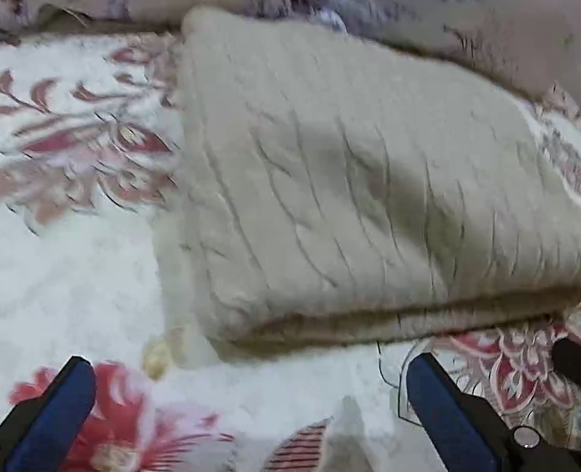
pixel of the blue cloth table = Not in view.
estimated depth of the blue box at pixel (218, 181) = Can't see any blue box.
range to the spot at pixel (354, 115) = 0.134m.
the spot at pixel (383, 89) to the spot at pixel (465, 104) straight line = 0.062m.
